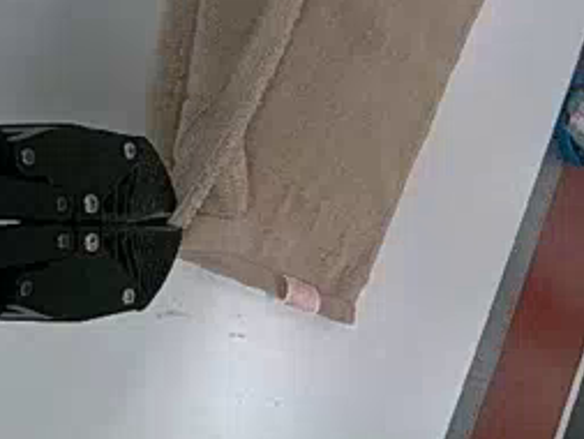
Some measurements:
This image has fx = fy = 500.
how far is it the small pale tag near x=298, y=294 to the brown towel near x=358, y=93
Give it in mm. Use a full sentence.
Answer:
The distance separating the small pale tag near x=298, y=294 and the brown towel near x=358, y=93 is roughly 146 millimetres.
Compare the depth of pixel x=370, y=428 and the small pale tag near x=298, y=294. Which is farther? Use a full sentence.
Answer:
Measured from the camera, the farther of pixel x=370, y=428 and the small pale tag near x=298, y=294 is pixel x=370, y=428.
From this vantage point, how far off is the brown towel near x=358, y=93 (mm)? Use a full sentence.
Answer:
Along the camera's viewing axis, the brown towel near x=358, y=93 is 349 millimetres out.
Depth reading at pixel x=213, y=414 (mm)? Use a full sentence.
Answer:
From the lens, pixel x=213, y=414 is about 329 millimetres away.
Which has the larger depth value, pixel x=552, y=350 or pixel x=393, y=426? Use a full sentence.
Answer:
Depth comparison of pixel x=552, y=350 and pixel x=393, y=426: the farther is pixel x=552, y=350.
